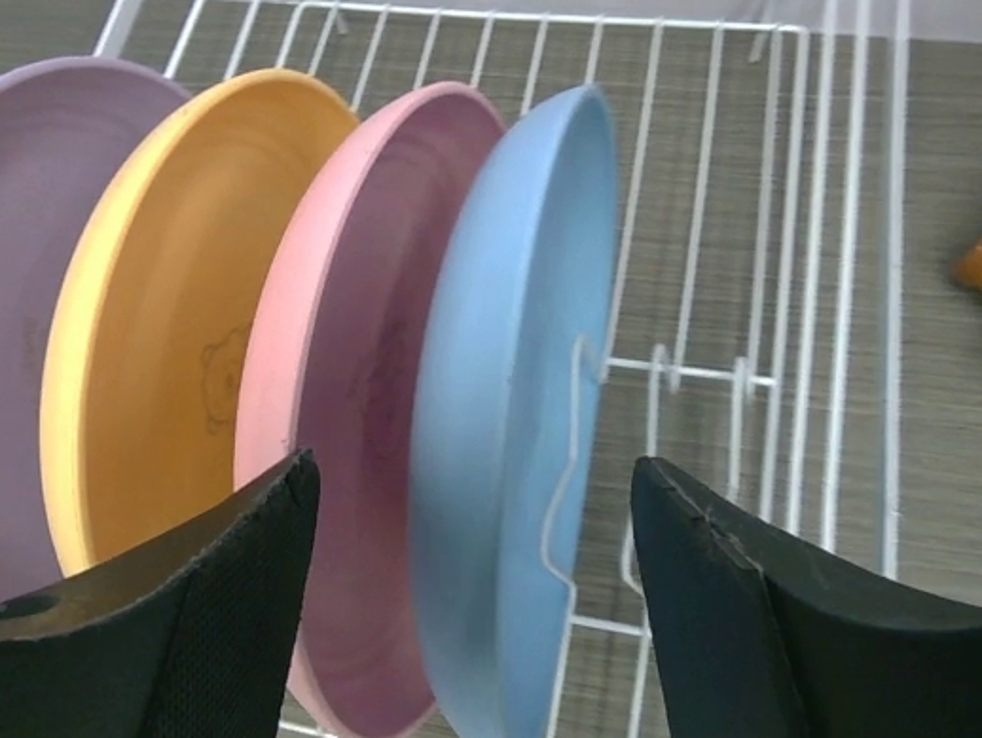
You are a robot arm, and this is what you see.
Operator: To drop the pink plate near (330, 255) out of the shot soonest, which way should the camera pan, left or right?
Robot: right
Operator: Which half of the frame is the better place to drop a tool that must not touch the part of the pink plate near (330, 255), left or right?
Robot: right
